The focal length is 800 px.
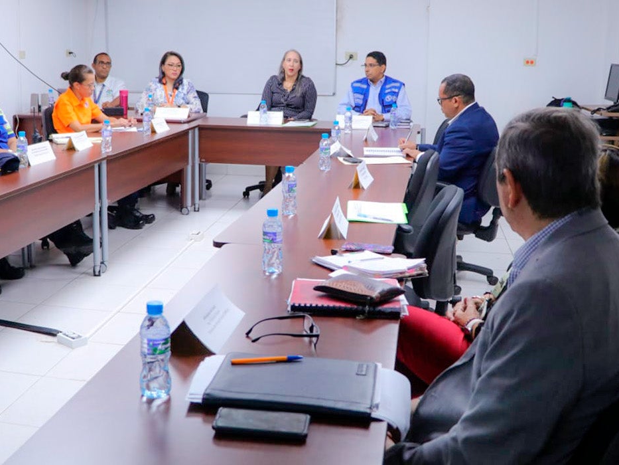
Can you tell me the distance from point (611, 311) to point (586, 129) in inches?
14.2

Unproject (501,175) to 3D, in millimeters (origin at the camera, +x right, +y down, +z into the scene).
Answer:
(381, -113, 1629)

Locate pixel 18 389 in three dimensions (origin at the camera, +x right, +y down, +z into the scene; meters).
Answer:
(-1.18, 0.64, 3.19)

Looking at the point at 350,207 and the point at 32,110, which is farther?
the point at 32,110

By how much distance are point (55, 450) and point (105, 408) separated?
18 centimetres

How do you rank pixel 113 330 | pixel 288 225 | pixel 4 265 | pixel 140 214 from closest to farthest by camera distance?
pixel 288 225 < pixel 113 330 < pixel 4 265 < pixel 140 214

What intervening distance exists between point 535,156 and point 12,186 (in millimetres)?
2929

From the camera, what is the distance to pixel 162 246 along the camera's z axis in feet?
18.3

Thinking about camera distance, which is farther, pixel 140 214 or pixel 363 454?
pixel 140 214

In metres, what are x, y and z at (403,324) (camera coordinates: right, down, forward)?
(0.28, 0.27, 2.42)

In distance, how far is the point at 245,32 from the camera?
8.51m

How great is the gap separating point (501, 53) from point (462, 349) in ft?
21.3

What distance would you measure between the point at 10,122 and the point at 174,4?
236cm

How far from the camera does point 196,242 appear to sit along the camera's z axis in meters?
5.69

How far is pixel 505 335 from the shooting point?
1456mm

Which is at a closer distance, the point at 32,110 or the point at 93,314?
the point at 93,314

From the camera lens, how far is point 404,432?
5.19ft

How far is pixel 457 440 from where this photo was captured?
151cm

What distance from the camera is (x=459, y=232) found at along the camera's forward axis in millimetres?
4671

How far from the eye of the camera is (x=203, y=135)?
6.84 metres

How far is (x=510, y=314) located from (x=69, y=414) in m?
0.86

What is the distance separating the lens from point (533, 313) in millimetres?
1427

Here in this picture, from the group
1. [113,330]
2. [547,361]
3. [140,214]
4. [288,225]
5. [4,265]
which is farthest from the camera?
[140,214]
